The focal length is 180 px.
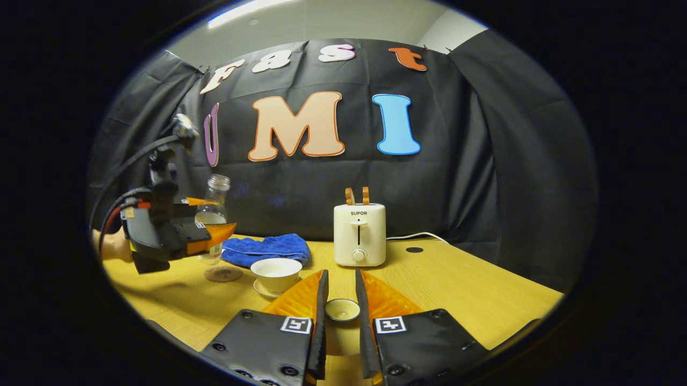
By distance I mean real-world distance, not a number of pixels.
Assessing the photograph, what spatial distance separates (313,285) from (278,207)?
581 millimetres

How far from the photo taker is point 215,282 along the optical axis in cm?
24.0

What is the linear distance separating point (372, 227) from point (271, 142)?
20.70 inches

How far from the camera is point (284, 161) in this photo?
608 mm

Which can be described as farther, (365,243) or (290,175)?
(290,175)

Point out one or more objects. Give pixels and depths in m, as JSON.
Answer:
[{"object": "yellow wooden table", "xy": [455, 289], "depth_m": 0.222}, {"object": "white toaster", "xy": [359, 234], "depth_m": 0.379}, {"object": "blue cloth", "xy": [265, 247], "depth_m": 0.423}, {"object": "small teacup lid", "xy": [343, 310], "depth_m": 0.095}, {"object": "round coaster", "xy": [223, 274], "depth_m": 0.282}]

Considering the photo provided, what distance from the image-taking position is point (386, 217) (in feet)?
2.01

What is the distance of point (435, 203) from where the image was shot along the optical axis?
1.910 feet

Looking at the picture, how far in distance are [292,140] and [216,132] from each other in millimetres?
348

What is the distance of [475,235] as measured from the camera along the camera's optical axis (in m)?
0.54

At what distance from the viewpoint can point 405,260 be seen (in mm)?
418

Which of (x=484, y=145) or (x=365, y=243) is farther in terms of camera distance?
(x=484, y=145)

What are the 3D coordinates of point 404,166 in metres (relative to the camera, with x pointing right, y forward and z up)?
(0.223, 0.587, 0.128)

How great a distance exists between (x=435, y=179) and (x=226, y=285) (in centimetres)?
72.4

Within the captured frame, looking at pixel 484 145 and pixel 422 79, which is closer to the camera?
pixel 484 145

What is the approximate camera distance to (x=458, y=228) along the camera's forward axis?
0.57m

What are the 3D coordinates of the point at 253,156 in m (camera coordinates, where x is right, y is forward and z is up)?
(-0.368, 0.605, 0.191)

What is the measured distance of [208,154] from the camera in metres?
0.61
